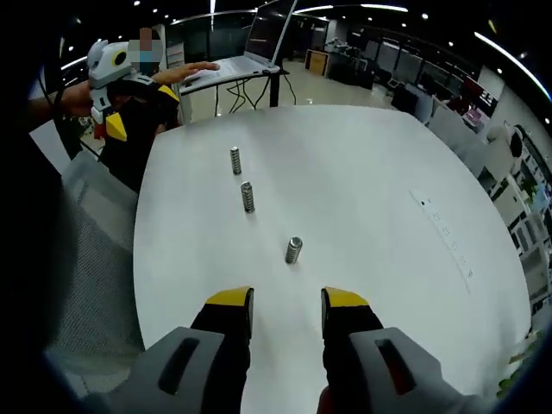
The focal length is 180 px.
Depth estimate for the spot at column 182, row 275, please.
217 millimetres

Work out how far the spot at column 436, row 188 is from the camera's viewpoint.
374 millimetres

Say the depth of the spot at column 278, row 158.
372 millimetres

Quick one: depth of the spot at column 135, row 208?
284 millimetres

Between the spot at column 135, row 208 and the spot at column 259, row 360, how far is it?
351 millimetres

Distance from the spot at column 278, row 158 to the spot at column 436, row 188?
442 millimetres

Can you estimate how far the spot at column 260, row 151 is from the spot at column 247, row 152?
28 millimetres

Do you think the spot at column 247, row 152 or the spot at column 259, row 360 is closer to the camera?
The spot at column 259, row 360

